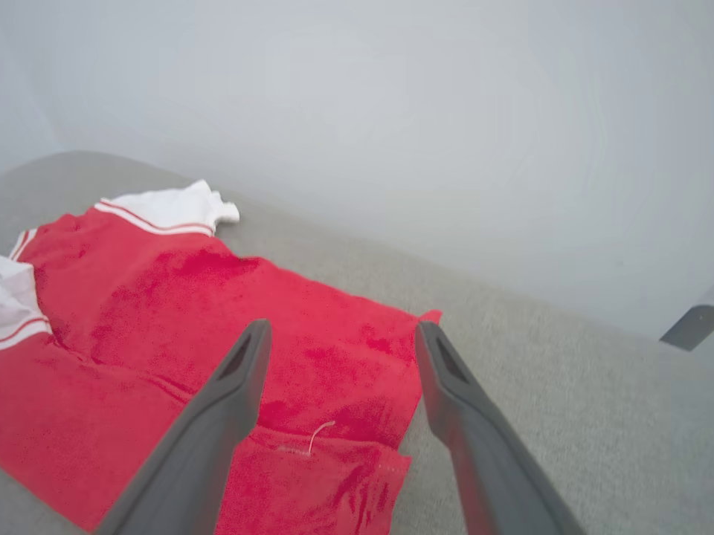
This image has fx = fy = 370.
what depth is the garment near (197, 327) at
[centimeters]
around 28.5cm
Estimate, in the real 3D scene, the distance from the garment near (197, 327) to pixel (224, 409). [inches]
around 9.2in
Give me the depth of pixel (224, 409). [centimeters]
around 7.4cm
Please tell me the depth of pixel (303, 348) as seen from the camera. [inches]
around 10.7in
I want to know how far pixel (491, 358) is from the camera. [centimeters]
around 28.5cm
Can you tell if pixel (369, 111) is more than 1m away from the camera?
no
